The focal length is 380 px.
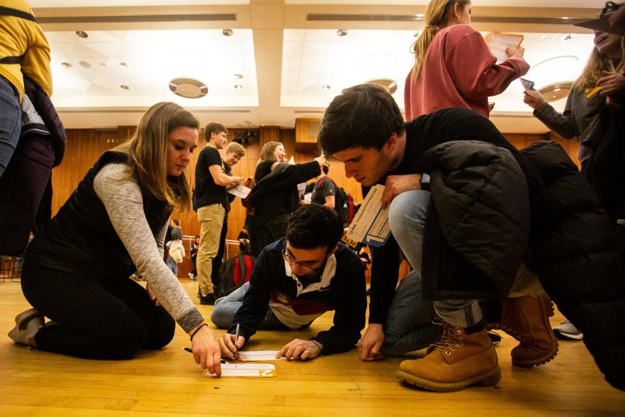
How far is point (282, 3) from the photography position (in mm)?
3625

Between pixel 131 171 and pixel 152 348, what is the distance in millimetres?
649

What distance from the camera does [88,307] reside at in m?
1.21

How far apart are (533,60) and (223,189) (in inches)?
180

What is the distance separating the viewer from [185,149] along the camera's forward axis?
4.39ft

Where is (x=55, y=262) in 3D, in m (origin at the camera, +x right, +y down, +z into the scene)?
(-0.84, 0.18, 1.24)

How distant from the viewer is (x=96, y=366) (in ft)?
3.61

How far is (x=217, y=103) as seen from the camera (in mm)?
6316

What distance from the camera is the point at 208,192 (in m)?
2.87

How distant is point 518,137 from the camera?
7.57 m

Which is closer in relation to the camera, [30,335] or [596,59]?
[30,335]

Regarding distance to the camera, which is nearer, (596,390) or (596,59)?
(596,390)

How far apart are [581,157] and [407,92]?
0.76 metres

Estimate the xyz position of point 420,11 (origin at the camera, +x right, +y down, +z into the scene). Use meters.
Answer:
(1.08, -1.97, 3.78)

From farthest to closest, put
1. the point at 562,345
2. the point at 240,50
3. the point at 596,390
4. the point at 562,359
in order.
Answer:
the point at 240,50
the point at 562,345
the point at 562,359
the point at 596,390

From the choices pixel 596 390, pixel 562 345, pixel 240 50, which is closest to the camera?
pixel 596 390

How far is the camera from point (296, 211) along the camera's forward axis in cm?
134

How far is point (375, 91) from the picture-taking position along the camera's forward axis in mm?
1036

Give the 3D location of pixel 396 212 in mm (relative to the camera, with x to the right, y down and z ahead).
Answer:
(209, 11, 941)

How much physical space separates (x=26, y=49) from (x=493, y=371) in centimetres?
157

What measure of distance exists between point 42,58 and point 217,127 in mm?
1890

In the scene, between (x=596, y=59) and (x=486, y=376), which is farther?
(x=596, y=59)

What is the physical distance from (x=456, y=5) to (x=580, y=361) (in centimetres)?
137
